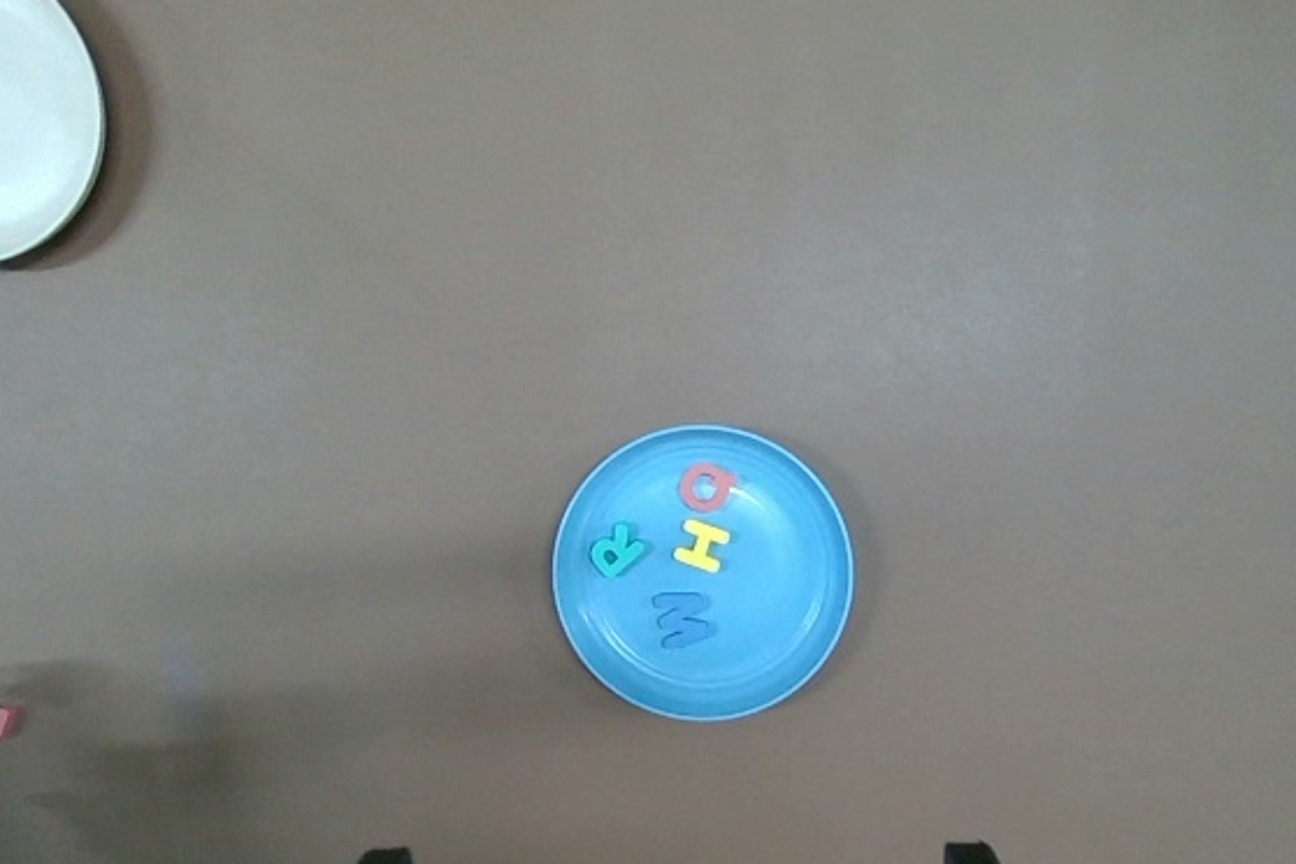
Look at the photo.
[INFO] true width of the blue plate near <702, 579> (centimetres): 19.6
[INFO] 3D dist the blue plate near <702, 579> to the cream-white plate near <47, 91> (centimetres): 52.9
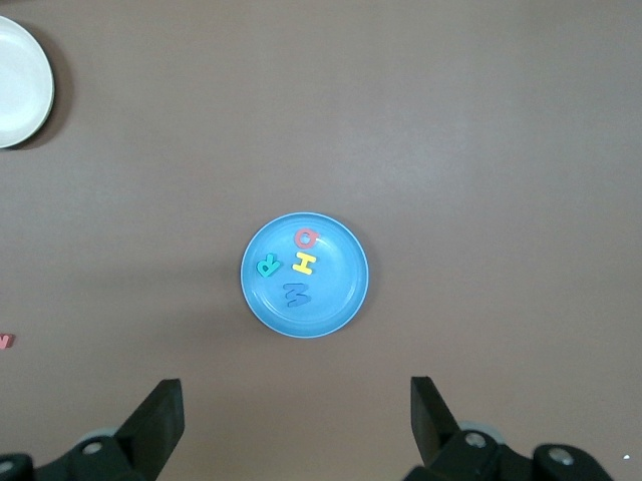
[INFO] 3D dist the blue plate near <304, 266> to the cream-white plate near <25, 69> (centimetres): 53.1
